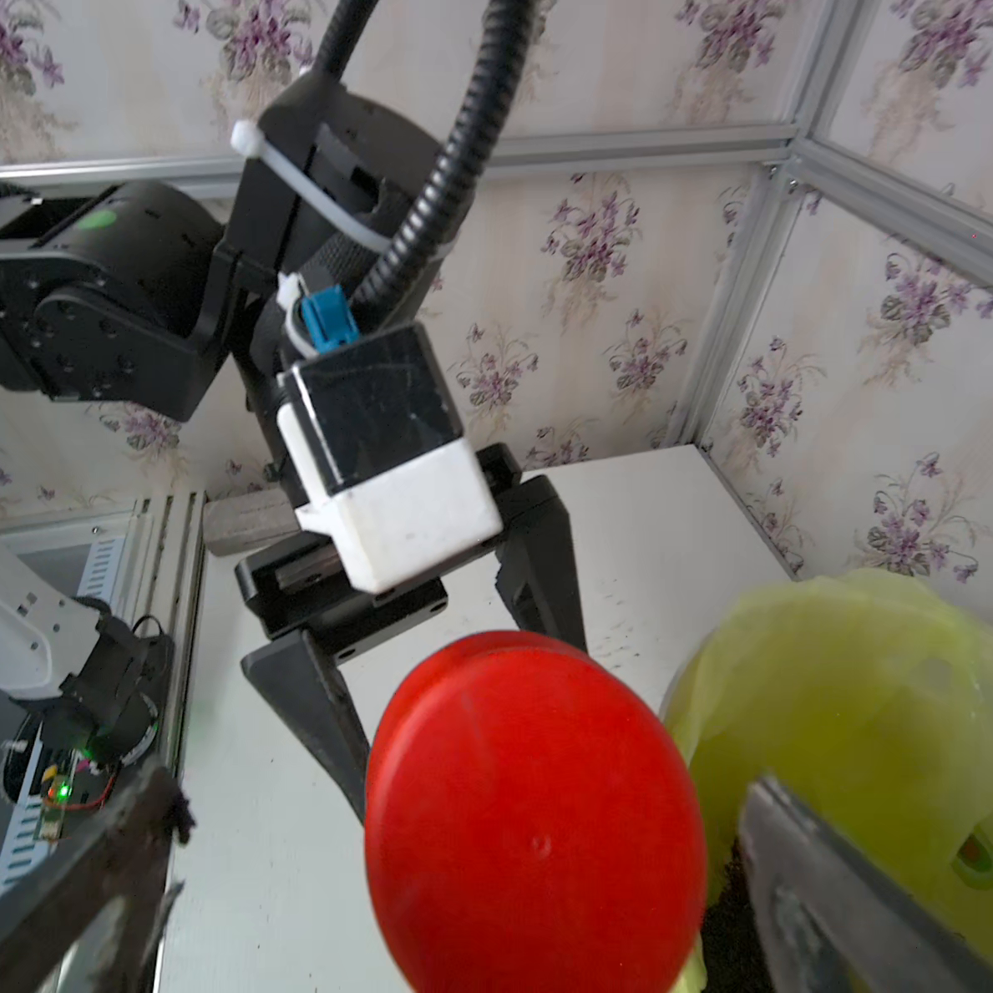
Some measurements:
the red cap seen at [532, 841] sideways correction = 1.4 cm right
